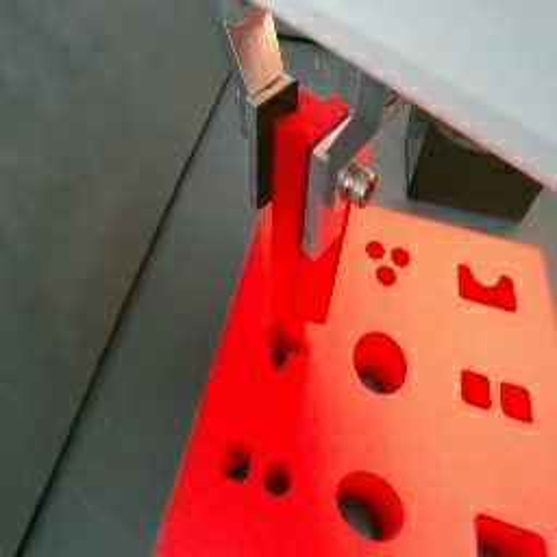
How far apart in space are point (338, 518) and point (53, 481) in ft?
0.66

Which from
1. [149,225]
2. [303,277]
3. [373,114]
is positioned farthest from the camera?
[149,225]

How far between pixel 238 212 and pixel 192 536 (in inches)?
9.36

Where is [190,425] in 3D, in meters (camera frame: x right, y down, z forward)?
(-0.062, 0.082, 0.258)

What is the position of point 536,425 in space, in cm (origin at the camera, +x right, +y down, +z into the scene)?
(16.3, 6.7, 20.7)

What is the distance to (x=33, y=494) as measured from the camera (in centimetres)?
22.6

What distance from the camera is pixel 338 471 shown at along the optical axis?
0.643 feet

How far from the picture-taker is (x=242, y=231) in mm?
346

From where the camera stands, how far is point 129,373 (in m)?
0.28

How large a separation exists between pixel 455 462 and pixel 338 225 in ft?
0.45

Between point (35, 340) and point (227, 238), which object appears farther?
point (227, 238)

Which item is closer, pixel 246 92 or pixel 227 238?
pixel 246 92

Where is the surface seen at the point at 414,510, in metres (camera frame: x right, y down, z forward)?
(0.079, 0.095, 0.186)

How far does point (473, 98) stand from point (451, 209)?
335 millimetres

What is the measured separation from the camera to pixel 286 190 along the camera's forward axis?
0.14 meters

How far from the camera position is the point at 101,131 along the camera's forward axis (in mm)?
315

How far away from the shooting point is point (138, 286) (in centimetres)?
31.8

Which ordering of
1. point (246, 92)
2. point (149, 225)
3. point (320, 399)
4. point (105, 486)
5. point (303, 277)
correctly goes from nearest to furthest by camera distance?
point (246, 92) → point (303, 277) → point (320, 399) → point (105, 486) → point (149, 225)

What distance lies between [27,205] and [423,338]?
29.9 centimetres

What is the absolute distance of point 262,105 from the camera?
0.12m

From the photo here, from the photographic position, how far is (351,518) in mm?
222

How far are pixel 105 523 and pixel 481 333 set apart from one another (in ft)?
0.91

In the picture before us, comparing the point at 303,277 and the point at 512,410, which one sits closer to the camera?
the point at 303,277
